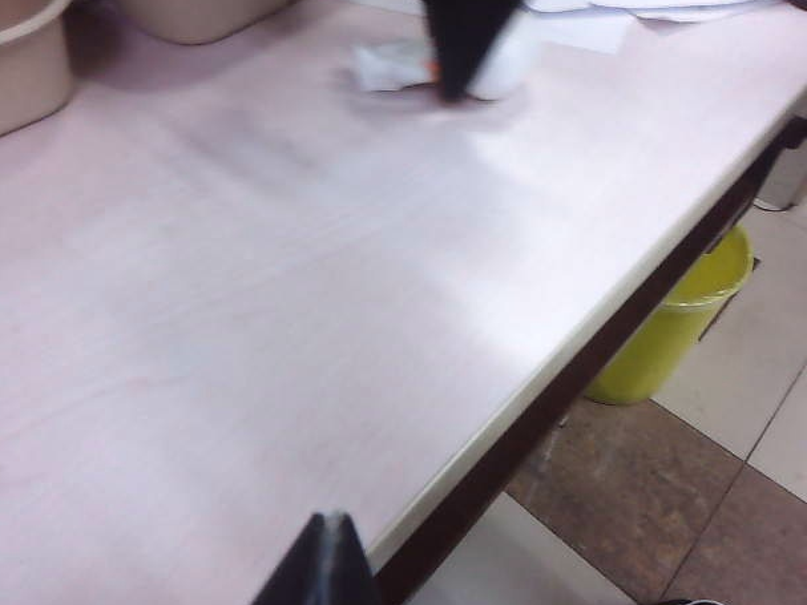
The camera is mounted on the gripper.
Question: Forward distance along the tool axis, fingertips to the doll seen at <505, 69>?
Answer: 234 millimetres

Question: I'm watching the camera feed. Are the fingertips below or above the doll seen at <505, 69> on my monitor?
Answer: below

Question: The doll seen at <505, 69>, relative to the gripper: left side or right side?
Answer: right

